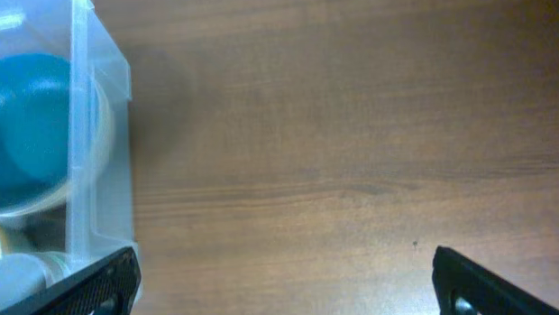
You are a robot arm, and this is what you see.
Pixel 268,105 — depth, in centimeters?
42.1

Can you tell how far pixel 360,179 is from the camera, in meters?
0.386

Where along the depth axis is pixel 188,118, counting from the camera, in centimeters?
41.9

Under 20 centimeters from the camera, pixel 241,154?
No.

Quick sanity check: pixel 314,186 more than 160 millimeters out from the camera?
Yes.

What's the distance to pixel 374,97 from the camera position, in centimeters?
42.0

